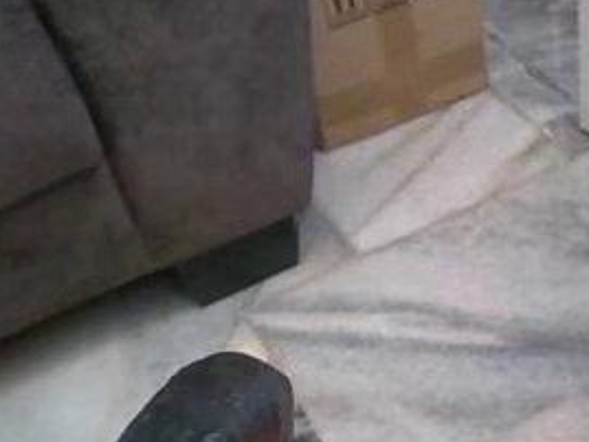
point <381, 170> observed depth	40.6 in
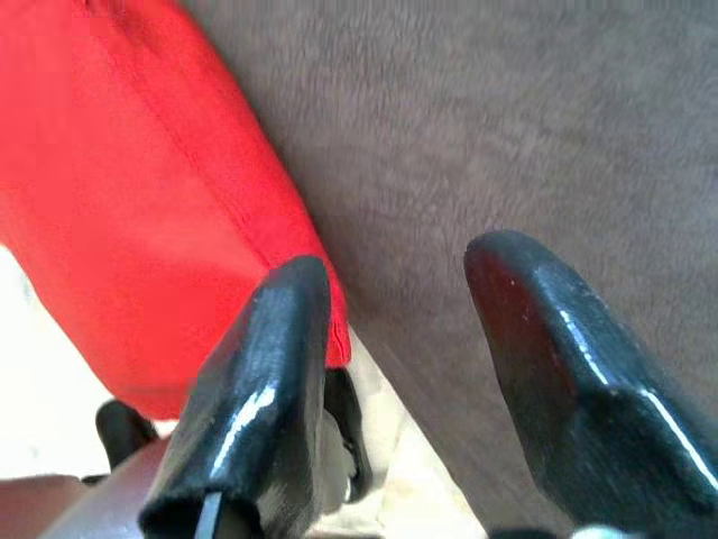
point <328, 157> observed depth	9.2 in
